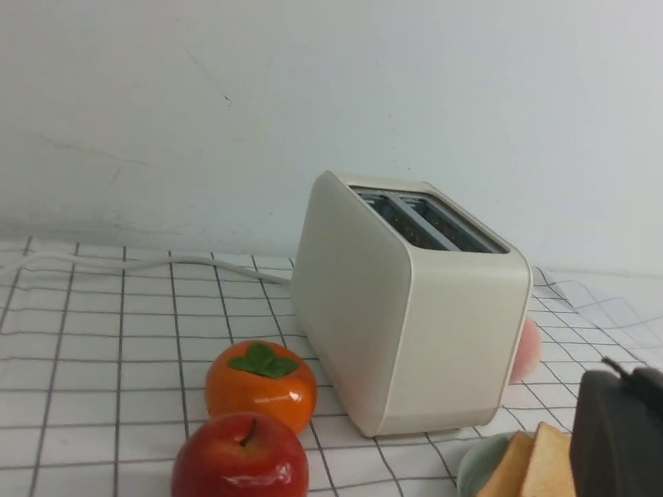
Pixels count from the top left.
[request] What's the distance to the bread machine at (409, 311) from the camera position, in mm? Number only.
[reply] 431
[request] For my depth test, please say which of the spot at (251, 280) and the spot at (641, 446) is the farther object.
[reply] spot at (251, 280)
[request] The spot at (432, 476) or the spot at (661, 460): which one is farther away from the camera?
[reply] spot at (432, 476)
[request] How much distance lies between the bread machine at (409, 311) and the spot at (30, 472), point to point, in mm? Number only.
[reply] 255
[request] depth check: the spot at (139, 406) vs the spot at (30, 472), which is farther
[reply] spot at (139, 406)
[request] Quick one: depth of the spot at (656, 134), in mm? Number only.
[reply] 935
